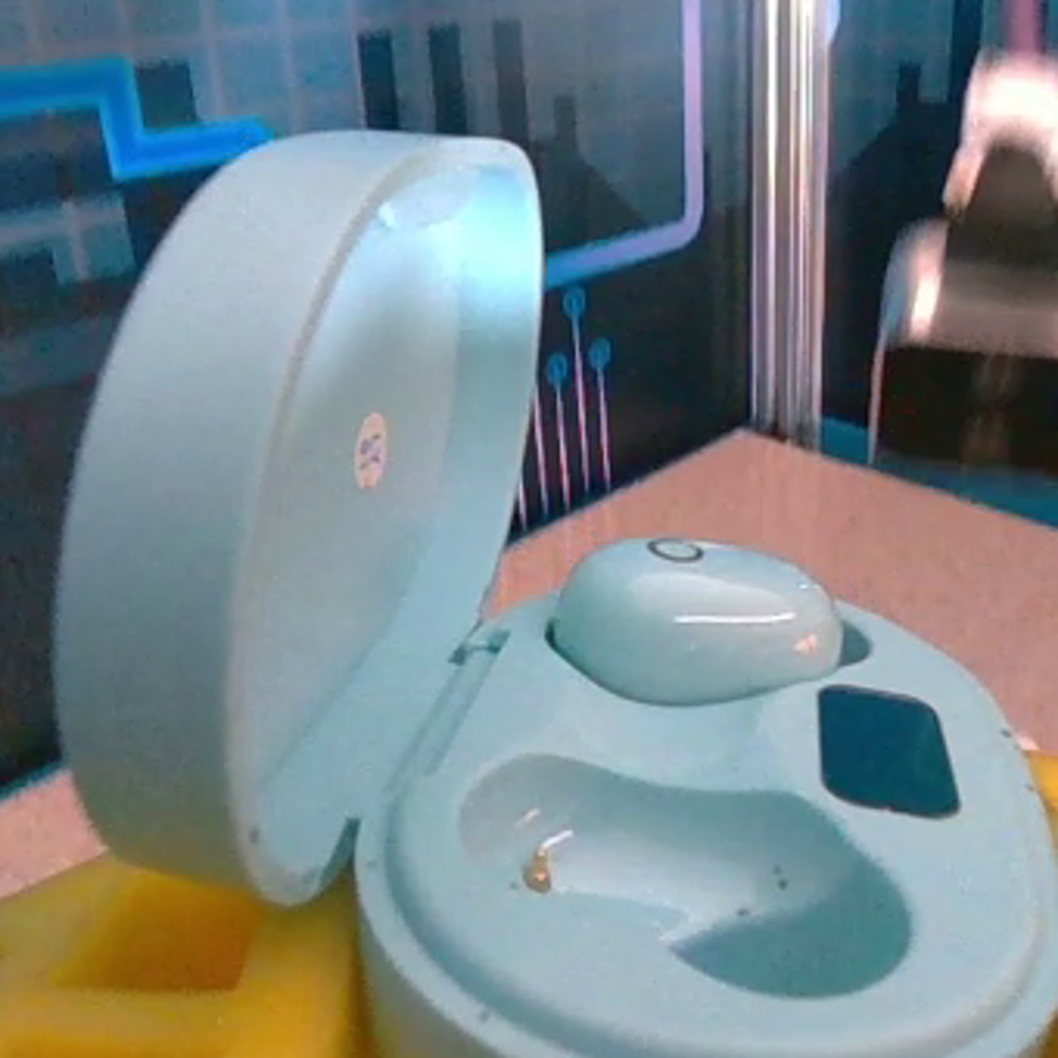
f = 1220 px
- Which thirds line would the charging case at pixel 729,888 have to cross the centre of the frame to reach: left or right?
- Left.
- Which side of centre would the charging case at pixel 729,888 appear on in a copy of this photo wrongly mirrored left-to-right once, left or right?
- Left.
